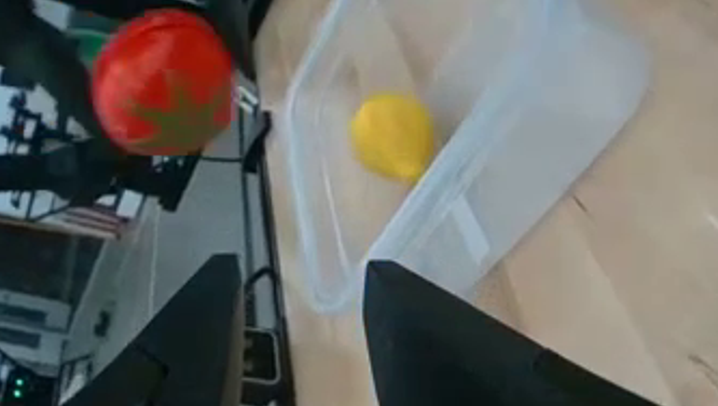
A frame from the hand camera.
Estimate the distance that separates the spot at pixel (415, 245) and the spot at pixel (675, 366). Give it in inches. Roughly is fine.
~4 in
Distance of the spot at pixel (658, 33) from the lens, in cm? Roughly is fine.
~28 cm
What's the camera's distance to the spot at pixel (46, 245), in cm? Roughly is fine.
~408 cm
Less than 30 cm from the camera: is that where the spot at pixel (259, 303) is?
no
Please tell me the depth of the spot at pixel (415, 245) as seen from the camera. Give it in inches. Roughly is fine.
~11 in
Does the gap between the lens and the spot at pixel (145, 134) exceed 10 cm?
yes
